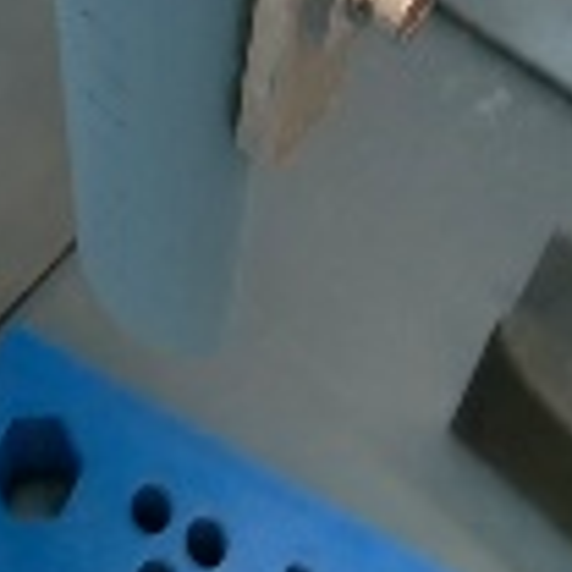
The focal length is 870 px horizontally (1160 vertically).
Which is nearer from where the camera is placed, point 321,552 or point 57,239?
point 321,552

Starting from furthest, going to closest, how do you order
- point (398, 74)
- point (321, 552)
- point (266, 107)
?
point (398, 74) > point (321, 552) > point (266, 107)

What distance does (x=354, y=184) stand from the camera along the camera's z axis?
562 millimetres

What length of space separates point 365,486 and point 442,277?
12.0 centimetres

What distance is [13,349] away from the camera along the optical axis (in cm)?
41.1

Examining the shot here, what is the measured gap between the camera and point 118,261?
0.543 ft

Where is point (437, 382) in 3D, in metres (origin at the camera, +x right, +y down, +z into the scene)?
(0.081, 0.039, 0.505)

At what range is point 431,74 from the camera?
619 millimetres

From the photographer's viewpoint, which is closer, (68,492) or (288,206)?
(68,492)

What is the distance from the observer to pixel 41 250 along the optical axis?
0.482m

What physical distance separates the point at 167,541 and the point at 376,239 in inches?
8.68

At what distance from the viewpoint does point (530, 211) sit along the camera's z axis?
57.4 cm

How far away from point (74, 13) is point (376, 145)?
463 millimetres

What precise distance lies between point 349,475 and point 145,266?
12.61 inches

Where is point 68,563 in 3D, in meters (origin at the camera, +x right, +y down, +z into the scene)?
(-0.093, 0.090, 0.368)

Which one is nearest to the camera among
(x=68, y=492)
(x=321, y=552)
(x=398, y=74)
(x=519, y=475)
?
(x=321, y=552)

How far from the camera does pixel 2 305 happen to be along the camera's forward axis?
467 mm

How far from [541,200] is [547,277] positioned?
0.071 metres

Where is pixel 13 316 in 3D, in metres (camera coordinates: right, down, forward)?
(-0.154, 0.014, 0.475)

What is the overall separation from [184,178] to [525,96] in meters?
0.517

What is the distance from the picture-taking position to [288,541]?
1.287 feet

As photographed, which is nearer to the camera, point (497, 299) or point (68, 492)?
point (68, 492)

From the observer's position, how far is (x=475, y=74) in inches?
24.64
